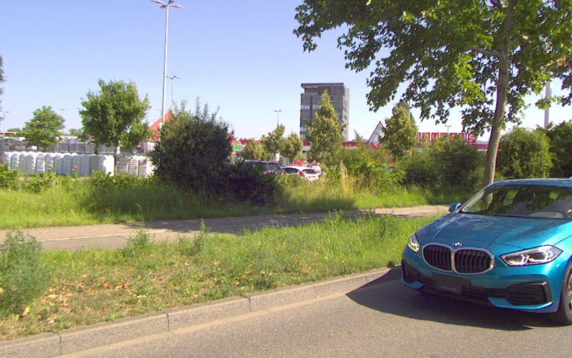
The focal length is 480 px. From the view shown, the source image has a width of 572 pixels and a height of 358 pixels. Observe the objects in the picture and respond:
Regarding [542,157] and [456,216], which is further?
[542,157]

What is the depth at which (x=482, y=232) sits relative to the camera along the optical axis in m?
5.24

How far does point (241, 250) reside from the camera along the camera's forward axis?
7.66 metres

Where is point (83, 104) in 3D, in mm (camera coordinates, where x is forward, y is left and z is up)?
(34010, 14472, 5092)

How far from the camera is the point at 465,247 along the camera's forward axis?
5.24 m

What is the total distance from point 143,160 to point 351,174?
29.7 ft

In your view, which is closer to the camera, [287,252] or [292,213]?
[287,252]

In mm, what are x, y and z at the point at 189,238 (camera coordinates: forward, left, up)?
(9153, 1856, -1078)

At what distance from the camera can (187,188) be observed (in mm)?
16040

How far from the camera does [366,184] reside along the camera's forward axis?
72.5ft

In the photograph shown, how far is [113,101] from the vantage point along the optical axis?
112ft

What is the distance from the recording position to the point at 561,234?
5060 mm

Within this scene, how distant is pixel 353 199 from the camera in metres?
19.0

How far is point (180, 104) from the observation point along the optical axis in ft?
54.4

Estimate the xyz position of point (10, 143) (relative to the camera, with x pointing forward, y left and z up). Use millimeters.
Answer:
(74042, 43126, 5309)

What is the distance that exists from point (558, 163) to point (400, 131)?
10.5 metres

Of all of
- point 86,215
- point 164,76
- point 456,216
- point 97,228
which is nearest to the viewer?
point 456,216

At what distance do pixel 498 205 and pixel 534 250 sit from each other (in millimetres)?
2552

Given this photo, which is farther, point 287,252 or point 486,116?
point 486,116

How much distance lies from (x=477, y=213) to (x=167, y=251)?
462 cm

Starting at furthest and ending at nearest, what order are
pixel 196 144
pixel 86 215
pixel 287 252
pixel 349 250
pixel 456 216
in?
pixel 196 144 → pixel 86 215 → pixel 349 250 → pixel 287 252 → pixel 456 216

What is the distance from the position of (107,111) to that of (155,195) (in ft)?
71.9

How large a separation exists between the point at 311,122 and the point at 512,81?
17230 mm
